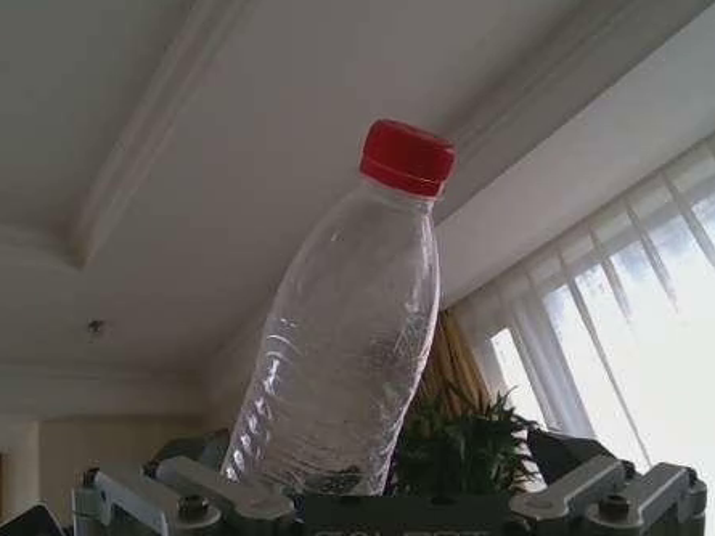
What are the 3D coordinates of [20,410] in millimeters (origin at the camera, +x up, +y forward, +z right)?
(-692, 2989, -1640)

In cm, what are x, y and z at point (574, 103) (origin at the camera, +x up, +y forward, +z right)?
(51.6, 200.2, 68.1)

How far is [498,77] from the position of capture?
2126 millimetres

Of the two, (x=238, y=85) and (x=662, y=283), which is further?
(x=662, y=283)

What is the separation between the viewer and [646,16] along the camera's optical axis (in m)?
1.85

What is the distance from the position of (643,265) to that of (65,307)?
246.0 cm

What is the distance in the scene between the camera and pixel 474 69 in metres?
2.06

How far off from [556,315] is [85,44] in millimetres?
2221

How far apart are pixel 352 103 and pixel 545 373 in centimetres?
162.1

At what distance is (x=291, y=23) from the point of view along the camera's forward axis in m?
1.71

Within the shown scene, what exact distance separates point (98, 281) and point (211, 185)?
2.371ft

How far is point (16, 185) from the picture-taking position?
2.14 m

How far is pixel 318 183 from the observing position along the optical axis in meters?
2.40

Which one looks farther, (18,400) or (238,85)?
(18,400)

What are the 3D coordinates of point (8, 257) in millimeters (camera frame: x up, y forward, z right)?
(37, 2253, -1262)

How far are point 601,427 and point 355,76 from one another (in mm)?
1801

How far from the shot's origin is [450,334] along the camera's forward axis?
10.580 feet

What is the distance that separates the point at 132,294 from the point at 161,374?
0.97 meters

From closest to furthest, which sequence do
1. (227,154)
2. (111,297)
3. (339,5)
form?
(339,5) < (227,154) < (111,297)

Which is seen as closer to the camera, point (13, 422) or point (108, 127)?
point (108, 127)

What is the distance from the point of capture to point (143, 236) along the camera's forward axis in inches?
93.31

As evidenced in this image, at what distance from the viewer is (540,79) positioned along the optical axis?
6.797 feet

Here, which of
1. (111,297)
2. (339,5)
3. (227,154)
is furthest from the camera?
(111,297)
